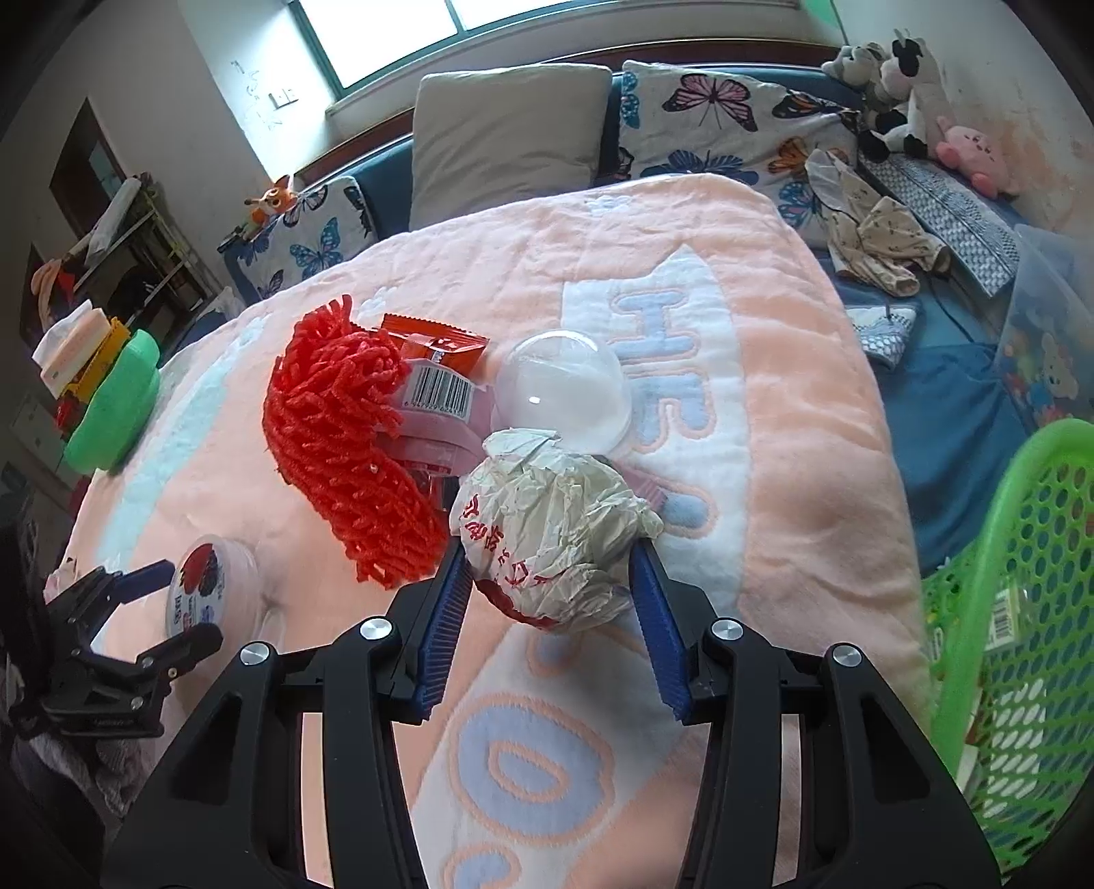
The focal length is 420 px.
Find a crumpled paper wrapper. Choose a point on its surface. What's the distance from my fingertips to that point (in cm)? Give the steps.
Where the fingertips would meet: at (553, 557), depth ≈ 12.9 cm
Crumpled paper wrapper: at (548, 527), depth ≈ 10.2 cm
Forward = object depth - fingertip depth = 10.2 - 12.9 = -2.7 cm
Right of the fingertips ≈ -0.2 cm
Down from the fingertips ≈ -1.5 cm
Total distance = √(forward² + right² + down²) = √((-2.7)² + (-0.2)² + (-1.5)²) = 3.1 cm
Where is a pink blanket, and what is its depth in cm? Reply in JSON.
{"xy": [807, 479], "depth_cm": 13.7}
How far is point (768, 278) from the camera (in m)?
0.207
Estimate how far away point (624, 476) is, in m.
0.166
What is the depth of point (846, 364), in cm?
16.2
